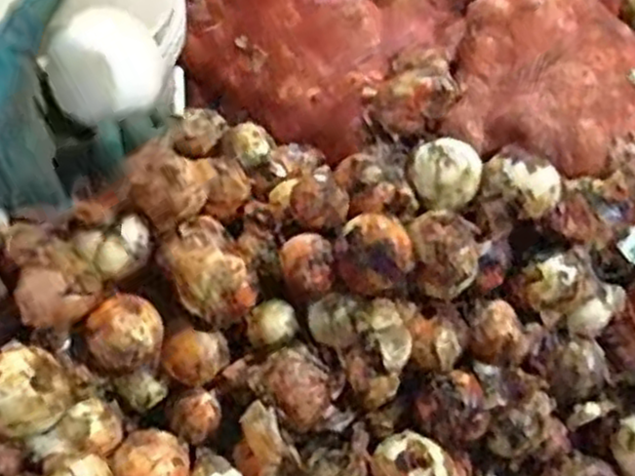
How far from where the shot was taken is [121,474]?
2.576 feet

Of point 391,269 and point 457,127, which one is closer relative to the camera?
point 391,269

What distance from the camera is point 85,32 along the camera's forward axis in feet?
1.665

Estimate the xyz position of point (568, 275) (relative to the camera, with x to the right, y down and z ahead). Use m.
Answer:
(0.286, 0.043, 0.871)

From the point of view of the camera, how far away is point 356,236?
0.804 metres

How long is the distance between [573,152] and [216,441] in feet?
1.885

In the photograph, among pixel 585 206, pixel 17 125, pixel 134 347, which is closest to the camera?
pixel 17 125

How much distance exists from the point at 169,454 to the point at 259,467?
10.1cm

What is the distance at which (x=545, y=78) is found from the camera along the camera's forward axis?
3.130 feet

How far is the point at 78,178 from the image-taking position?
519 mm

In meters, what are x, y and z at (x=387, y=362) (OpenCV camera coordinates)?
(0.076, 0.136, 0.814)

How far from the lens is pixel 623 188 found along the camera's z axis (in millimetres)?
904

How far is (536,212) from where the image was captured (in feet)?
2.882

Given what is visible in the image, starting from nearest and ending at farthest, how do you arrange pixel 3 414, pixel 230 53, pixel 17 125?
pixel 17 125
pixel 3 414
pixel 230 53

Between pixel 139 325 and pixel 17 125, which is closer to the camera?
pixel 17 125

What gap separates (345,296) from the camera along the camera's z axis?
2.749ft

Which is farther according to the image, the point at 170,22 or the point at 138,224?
the point at 138,224

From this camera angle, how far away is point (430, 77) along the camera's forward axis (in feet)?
3.002

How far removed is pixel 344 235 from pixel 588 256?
0.290 meters

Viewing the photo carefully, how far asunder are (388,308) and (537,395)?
0.200 m

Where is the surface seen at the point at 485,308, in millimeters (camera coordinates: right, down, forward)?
(198, 84, 892)

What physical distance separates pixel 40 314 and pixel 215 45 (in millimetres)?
476

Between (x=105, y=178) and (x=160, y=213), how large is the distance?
12.83 inches
